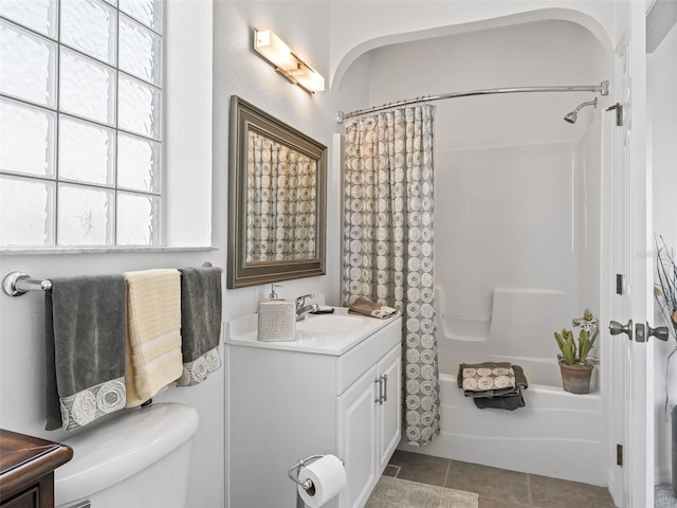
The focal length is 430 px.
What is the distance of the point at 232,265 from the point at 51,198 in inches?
26.5

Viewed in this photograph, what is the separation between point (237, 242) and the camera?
5.75 feet

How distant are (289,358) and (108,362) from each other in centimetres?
65

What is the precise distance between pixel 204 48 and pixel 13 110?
700 mm

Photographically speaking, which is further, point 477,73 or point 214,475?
point 477,73

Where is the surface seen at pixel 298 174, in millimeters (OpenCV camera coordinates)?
(-207, -416, 2252)

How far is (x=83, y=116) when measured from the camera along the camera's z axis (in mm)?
1282

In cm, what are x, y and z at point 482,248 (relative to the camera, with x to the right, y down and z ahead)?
(107, -4, 321)

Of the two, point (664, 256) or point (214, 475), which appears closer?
point (214, 475)

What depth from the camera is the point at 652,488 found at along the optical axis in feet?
4.30

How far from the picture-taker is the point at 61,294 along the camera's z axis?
98 centimetres

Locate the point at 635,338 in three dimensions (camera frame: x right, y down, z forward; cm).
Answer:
(95, 27, 139)

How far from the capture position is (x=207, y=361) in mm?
1438

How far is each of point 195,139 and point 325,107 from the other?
45.0 inches

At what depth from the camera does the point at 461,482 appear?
89.3 inches

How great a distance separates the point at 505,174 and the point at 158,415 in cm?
279

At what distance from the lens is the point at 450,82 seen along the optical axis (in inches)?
128

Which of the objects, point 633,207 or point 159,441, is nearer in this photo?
point 159,441

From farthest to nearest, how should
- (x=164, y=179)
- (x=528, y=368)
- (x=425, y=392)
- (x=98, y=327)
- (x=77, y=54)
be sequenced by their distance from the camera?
(x=528, y=368)
(x=425, y=392)
(x=164, y=179)
(x=77, y=54)
(x=98, y=327)

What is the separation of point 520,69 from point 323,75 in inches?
60.6

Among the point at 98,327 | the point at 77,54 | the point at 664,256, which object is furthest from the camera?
the point at 664,256

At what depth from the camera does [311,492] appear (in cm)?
137

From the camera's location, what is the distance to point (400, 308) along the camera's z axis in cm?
245
